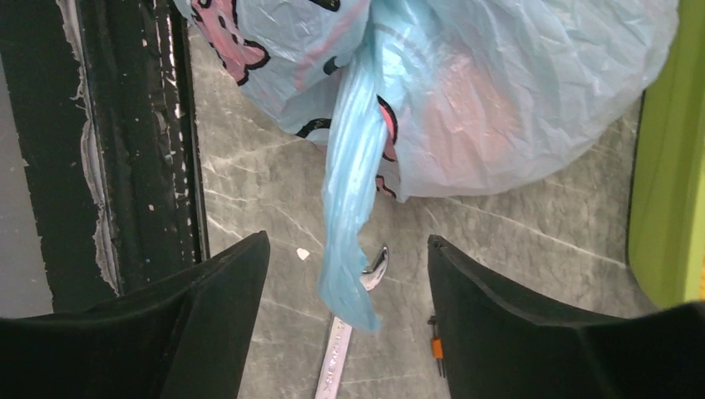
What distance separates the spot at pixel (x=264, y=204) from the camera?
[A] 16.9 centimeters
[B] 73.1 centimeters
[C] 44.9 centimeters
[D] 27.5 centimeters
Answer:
[D]
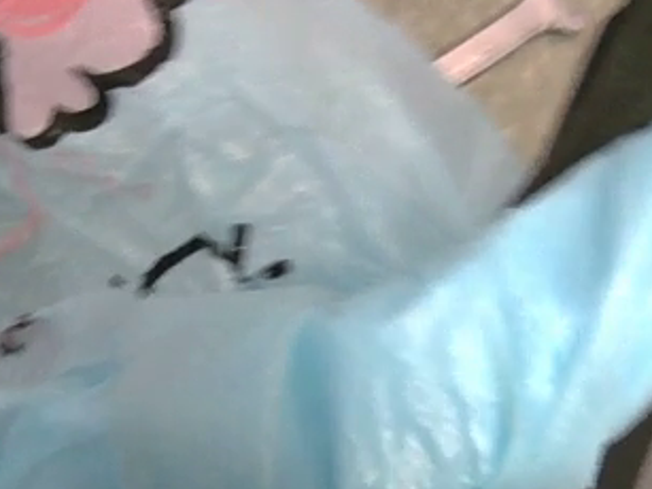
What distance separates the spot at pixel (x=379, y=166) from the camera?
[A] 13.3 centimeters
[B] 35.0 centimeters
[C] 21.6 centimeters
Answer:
[A]
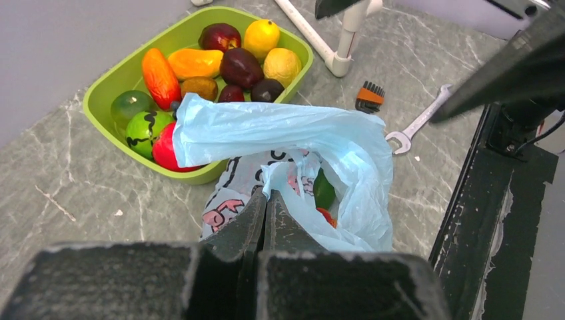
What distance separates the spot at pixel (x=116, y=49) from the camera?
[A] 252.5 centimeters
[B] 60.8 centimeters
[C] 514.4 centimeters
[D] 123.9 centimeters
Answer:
[B]
